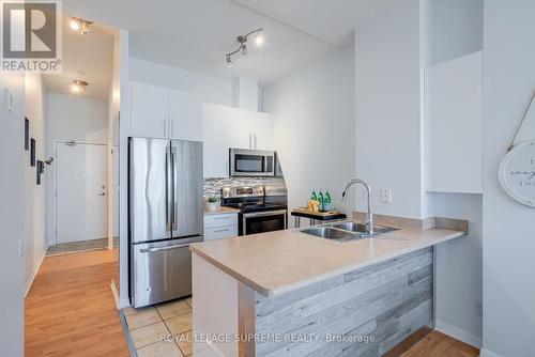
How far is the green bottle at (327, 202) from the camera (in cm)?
333.2
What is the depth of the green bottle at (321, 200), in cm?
340.2
